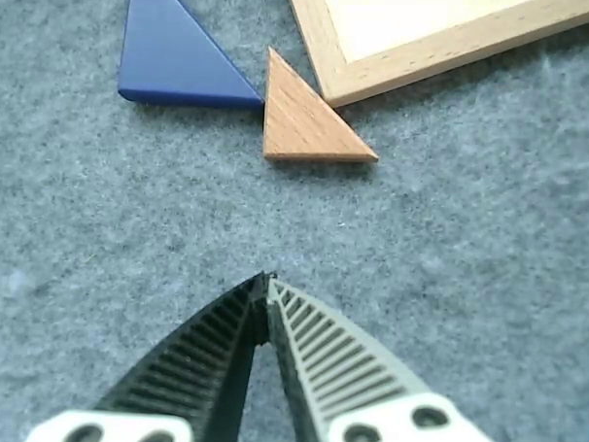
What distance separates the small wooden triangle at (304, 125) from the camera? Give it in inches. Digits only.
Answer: 5.1
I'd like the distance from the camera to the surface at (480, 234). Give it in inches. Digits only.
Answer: 5.1
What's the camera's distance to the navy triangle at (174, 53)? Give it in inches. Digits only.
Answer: 5.4
